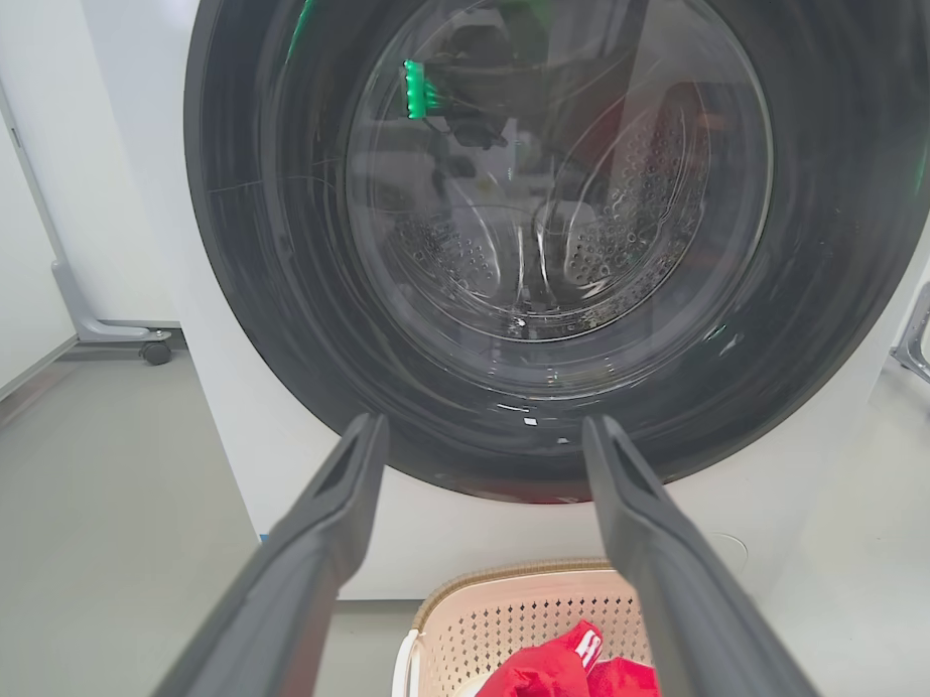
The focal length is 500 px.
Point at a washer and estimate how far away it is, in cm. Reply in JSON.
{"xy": [559, 214], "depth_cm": 38.7}
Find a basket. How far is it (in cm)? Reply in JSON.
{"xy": [501, 609], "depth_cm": 46.1}
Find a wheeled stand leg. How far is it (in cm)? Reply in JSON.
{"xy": [909, 353], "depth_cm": 101.3}
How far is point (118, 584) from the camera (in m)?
0.585
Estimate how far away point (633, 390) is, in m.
0.402
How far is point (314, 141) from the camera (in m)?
0.321
